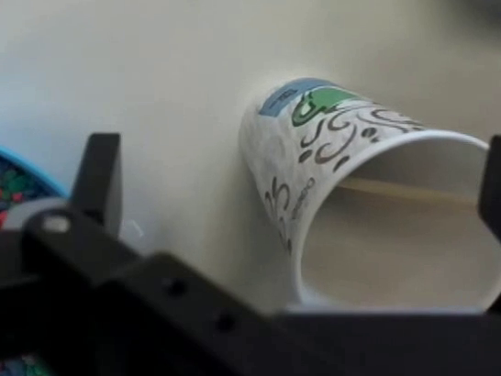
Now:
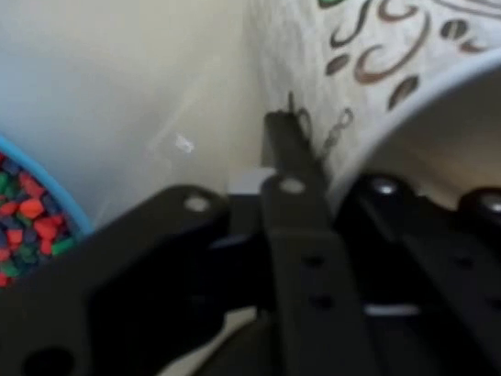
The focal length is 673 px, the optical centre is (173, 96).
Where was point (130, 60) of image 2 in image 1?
[154, 164]
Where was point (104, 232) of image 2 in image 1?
on the gripper
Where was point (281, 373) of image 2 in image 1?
on the gripper
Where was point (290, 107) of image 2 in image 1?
moved
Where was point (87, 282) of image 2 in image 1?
on the gripper
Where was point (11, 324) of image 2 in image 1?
on the gripper
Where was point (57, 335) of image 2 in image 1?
on the gripper
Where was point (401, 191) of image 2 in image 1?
on the gripper
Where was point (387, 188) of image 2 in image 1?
on the gripper
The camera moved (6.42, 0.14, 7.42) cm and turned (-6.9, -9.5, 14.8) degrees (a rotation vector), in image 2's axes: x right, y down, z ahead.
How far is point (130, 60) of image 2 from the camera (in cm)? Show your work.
In image 1: (154, 164)
Lens distortion: small
Corrected for the turn = (154, 164) rotated by (6.9, 9.5, -14.8) degrees = (273, 72)
Disparity in x = 273 - 130 = 143 px
Pixels from centre = 273 - 173 = 100 px
Depth = (focal length * move right - pixels from centre * move ahead) / disparity = (673 * 6.42 - 100 * 7.42) / 143 = (4320.66 - 742) / 143 = 3578.66 / 143 = 25.0 cm
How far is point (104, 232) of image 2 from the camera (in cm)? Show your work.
In image 1: it moves with the camera, so can't triangulate
Depth ~ 11.2 cm
